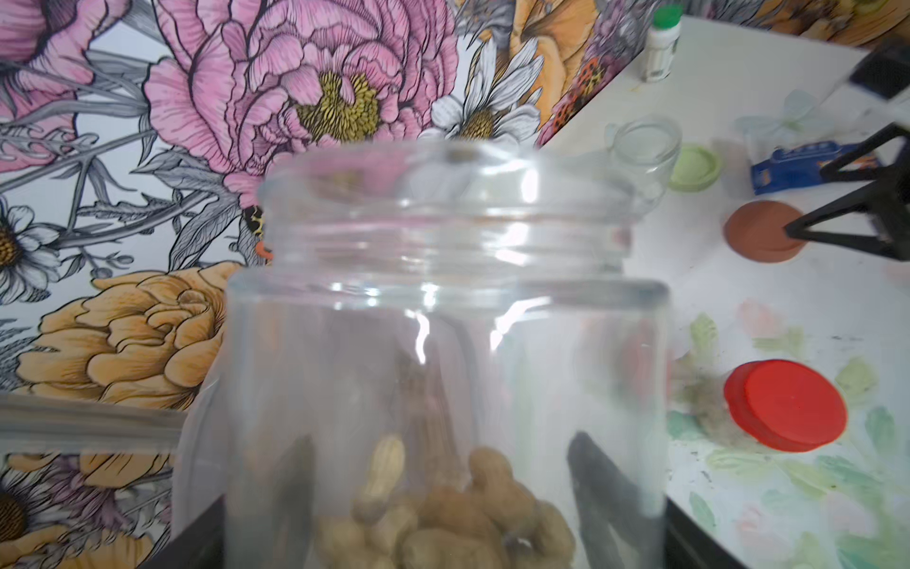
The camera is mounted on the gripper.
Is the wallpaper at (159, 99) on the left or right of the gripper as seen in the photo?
Left
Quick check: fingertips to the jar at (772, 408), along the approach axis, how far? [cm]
13.2 cm
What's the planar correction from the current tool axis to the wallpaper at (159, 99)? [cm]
Left 25.8 cm, then up 9.1 cm
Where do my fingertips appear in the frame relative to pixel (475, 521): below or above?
Above
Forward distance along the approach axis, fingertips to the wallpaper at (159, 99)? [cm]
26.1 cm
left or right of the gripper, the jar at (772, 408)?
Right
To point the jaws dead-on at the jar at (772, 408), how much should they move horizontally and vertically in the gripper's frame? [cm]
Right 28.0 cm, then down 12.9 cm
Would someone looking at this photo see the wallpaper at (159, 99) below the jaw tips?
No
